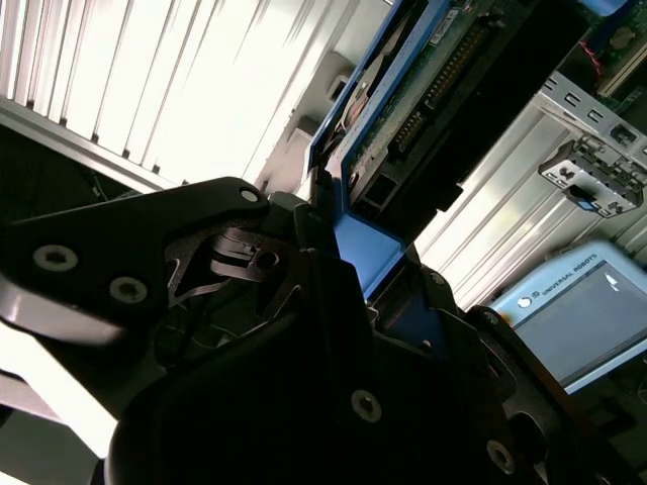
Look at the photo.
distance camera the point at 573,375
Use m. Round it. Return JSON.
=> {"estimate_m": 0.61}
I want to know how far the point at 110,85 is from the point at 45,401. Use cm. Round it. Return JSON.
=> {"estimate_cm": 48}
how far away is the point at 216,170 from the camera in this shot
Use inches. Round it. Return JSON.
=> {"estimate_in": 20}
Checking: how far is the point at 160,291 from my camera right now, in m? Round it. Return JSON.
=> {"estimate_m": 0.07}
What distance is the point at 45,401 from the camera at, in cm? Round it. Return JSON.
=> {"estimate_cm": 7}
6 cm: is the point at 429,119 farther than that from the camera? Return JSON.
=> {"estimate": true}
